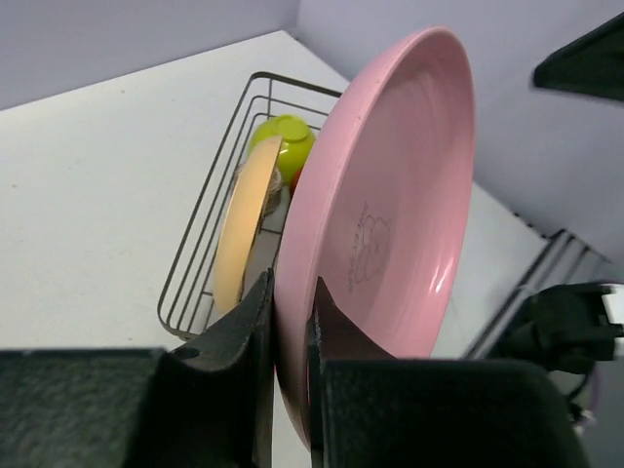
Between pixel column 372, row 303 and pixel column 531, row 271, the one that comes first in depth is pixel column 372, row 303.
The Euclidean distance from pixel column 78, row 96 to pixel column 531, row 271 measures 30.9 inches.
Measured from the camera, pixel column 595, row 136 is 22.6 inches away.
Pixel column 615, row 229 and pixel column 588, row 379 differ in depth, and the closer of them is pixel column 588, row 379.
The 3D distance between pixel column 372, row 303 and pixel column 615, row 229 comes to 24.5 inches.
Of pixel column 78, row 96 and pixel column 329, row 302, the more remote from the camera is pixel column 78, row 96.
